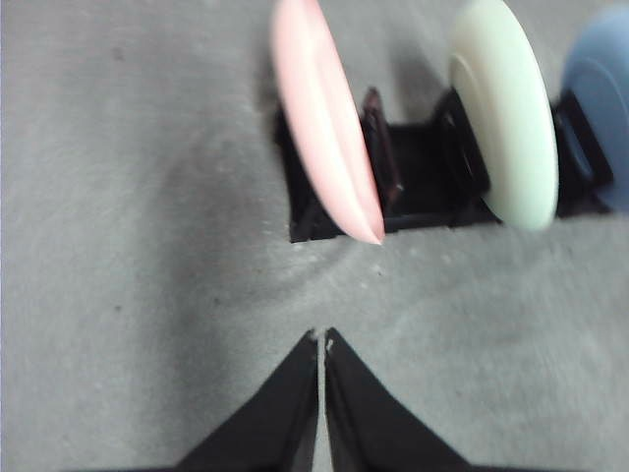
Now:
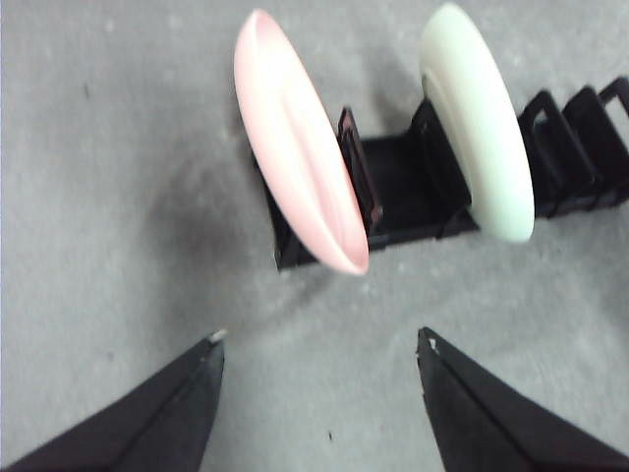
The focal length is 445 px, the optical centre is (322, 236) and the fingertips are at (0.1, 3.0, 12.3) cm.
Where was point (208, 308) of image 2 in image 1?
[219, 271]
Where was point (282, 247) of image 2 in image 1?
[297, 219]
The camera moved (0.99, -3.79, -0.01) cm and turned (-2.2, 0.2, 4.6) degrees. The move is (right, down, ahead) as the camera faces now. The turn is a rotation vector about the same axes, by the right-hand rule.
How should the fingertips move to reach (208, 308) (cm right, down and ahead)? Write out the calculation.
Match in image 1: (219, 271)
Lens distortion: small
With the camera's turn undone = (219, 271) rotated by (2.2, -0.2, -4.6) degrees = (220, 262)
Parallax in y = 262 - 308 = -46 px
Pixels from centre = 262 - 236 = 26 px
Depth = (focal length * move down - pixels from centre * move ahead) / parallax = (445 * (-3.79) - 26 * (-0.01)) / (-46) = (-1686.55 - (-0.26)) / (-46) = -1686.29 / (-46) = 36.7 cm
Right of the camera = (x - centre x) * depth / focal length = (208 - 322) * 36.7 / 445 = -9.4 cm
Down from the camera = (y - centre y) * depth / focal length = (308 - 236) * 36.7 / 445 = 5.9 cm
Offset = (right, down, depth) - fingertips = (-9.4, 5.9, 36.7) - (0.1, 3.0, 12.3) = (-9.5, 2.9, 24.4) cm
Would the fingertips close on that exact spot? no
